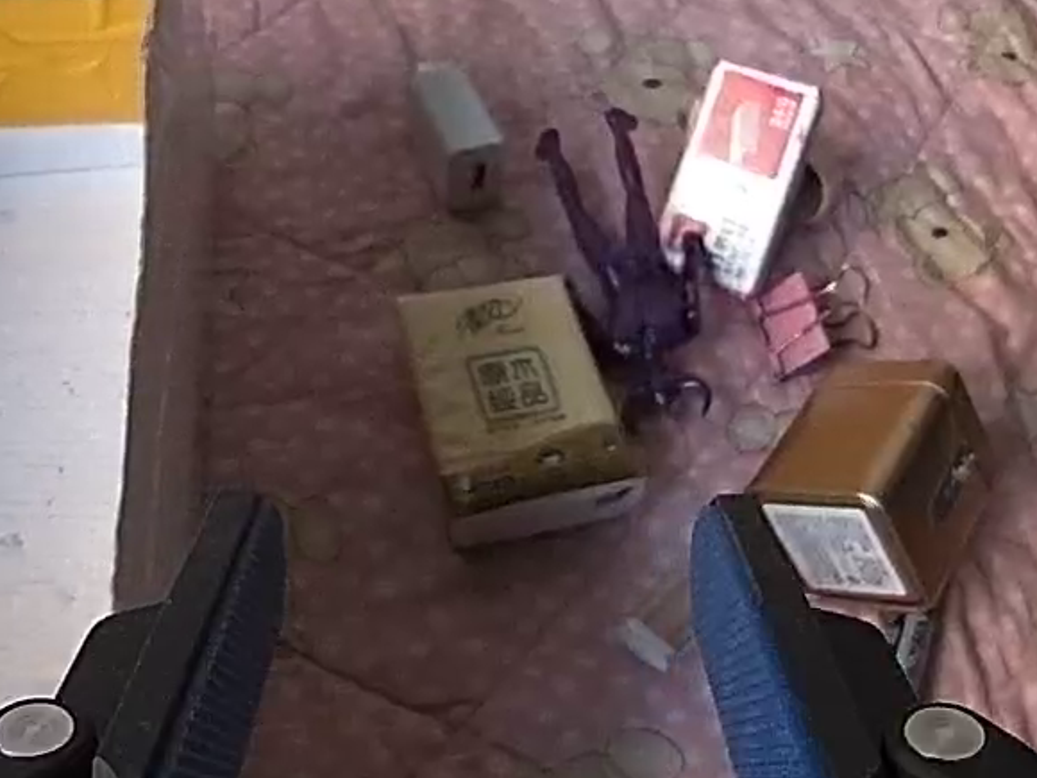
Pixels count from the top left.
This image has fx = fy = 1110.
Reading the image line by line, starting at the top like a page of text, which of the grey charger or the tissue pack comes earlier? The grey charger
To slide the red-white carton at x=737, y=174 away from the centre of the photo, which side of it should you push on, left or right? Left
